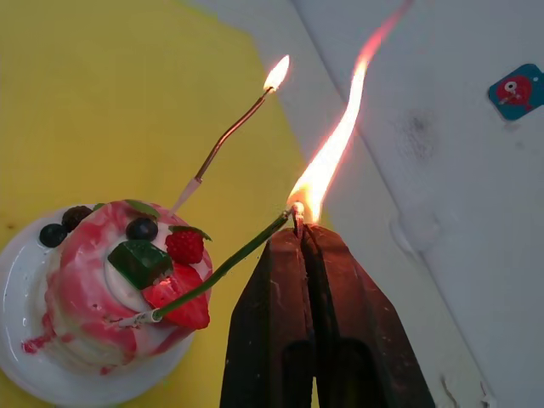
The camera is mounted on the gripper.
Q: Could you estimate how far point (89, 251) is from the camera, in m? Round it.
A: 0.15
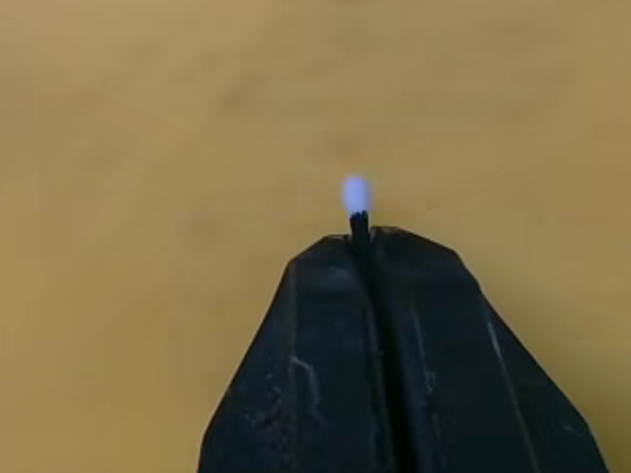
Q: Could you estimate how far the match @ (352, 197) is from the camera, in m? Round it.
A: 0.11
